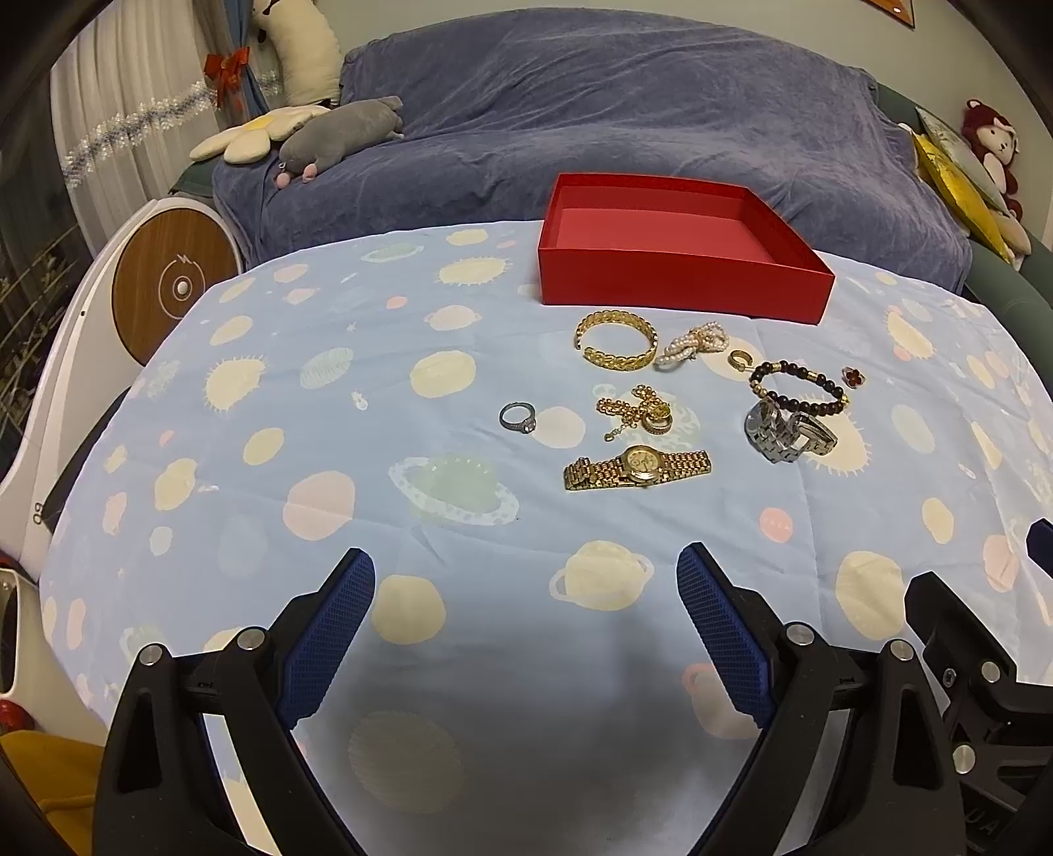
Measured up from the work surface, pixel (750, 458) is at 0.0 cm.
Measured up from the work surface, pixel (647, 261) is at 4.0 cm.
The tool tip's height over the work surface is 4.8 cm.
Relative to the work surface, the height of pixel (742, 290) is 2.4 cm.
